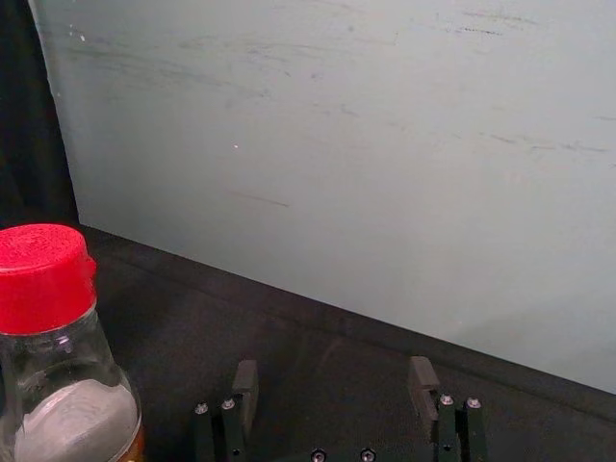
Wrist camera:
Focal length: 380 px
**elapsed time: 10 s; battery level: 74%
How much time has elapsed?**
The elapsed time is 10 s.

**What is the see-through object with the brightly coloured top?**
A spice or seasoning shaker

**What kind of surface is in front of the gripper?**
It is a dark, nearly black surface that looks like cloth.

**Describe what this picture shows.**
A clear shaker with a red lid, partly full of a pale substance, stands on a dark surface in front of a scuffed grey panel, with two dark gripper fingers at the bottom edge.

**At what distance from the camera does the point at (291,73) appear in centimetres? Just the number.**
60

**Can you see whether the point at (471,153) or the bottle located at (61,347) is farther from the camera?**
point at (471,153)

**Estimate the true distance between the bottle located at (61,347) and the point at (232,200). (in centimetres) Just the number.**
62

